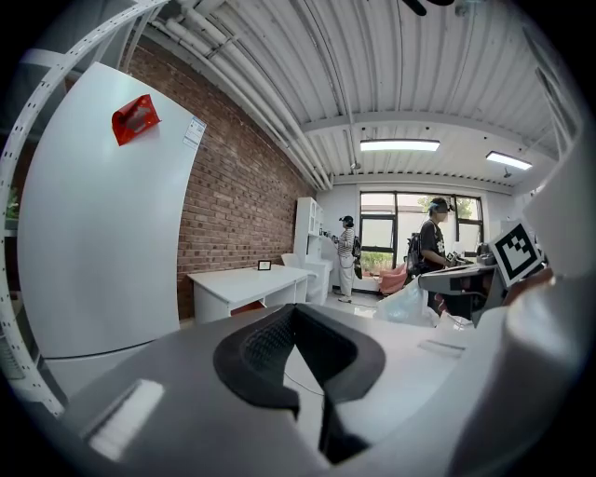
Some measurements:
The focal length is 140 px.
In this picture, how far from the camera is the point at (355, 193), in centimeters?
approx. 351.0 cm
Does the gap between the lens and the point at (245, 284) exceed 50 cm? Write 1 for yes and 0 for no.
1
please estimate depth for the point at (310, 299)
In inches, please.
approx. 87.7 in
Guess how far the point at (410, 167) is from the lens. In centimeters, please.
approx. 262.9 cm
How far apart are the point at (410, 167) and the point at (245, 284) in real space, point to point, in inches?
approx. 159.4 in
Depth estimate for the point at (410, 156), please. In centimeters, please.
approx. 225.1 cm
